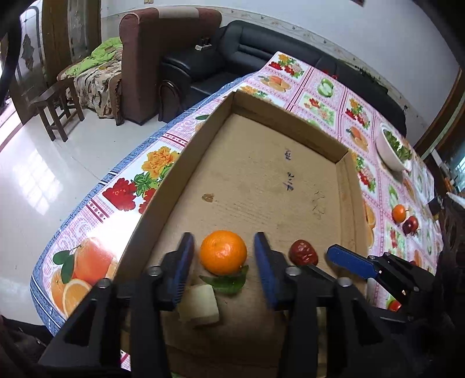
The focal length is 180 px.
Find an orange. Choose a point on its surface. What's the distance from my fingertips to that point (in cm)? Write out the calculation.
Where the fingertips would meet: at (223, 237), depth ≈ 13.1 cm
Orange: at (223, 251), depth ≈ 11.0 cm
Forward = object depth − fingertip depth = 11.0 − 13.1 = -2.1 cm
Right of the fingertips ≈ 0.0 cm
Down from the fingertips ≈ 0.4 cm
Distance = √(forward² + right² + down²) = √((-2.1)² + 0.0² + 0.4²) = 2.1 cm
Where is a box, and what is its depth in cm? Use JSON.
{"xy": [257, 168], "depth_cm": 20.2}
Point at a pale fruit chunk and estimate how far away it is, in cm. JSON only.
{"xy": [197, 307], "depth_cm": 9.5}
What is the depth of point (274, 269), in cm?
8.0
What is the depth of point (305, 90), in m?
0.37
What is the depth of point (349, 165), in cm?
21.8
